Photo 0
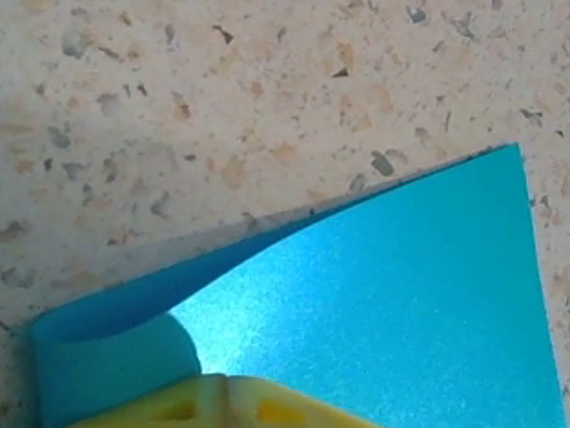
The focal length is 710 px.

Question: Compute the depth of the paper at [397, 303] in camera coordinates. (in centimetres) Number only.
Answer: 11.5

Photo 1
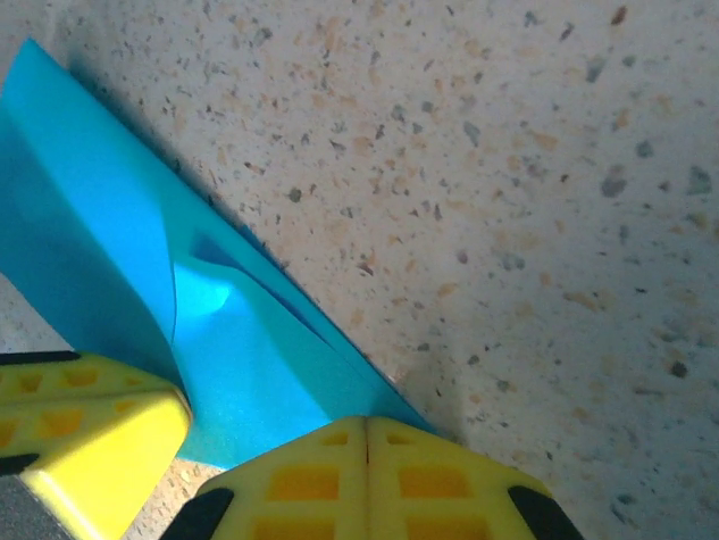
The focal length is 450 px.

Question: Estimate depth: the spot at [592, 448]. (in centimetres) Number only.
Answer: 6.9

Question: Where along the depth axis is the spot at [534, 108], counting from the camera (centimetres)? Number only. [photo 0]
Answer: 13.8

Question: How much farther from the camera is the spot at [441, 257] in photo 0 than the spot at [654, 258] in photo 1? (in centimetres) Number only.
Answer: 5.9

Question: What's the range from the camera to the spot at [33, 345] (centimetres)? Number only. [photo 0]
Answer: 8.1

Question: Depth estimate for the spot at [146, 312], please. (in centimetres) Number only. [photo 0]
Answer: 8.9

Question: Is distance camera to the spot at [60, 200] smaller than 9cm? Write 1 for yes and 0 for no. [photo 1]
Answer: 0

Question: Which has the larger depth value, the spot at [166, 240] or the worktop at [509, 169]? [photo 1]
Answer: spot at [166, 240]

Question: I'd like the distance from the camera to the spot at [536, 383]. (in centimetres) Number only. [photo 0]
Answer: 13.7

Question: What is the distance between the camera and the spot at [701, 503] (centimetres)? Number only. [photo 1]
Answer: 6.1

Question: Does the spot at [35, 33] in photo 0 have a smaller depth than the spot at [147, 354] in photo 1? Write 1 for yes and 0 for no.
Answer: 1

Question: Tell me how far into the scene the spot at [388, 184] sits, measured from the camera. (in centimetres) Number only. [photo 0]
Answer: 11.5

